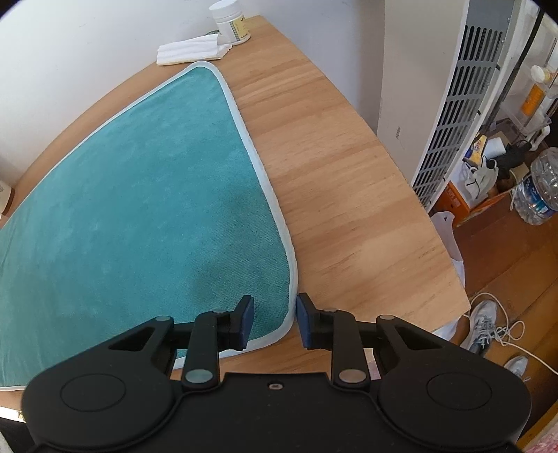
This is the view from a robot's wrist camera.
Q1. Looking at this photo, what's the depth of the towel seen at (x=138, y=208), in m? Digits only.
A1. 0.225

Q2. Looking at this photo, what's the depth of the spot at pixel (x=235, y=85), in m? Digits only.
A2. 0.257

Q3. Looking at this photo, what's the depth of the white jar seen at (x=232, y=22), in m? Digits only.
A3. 0.255

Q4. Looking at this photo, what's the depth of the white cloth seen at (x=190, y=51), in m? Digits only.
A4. 0.285

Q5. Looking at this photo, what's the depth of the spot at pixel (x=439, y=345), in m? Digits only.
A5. 0.064

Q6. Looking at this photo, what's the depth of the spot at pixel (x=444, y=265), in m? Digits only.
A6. 0.156

